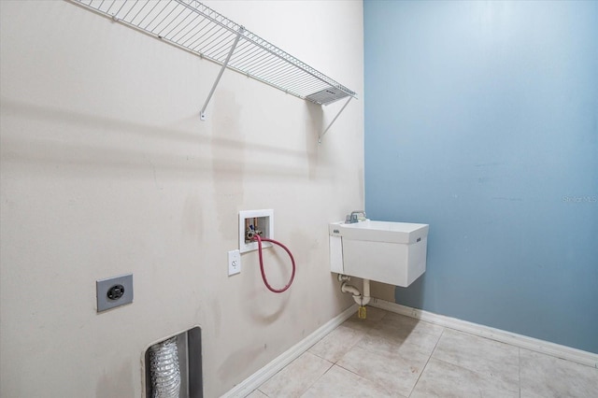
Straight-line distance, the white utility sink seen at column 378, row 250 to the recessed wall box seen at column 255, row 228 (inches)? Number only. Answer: 28.8
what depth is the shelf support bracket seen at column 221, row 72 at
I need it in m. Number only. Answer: 1.155
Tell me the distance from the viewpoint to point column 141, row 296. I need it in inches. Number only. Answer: 42.8
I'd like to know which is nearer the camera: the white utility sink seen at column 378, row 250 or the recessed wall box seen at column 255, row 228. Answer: recessed wall box
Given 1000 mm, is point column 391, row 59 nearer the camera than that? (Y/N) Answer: N
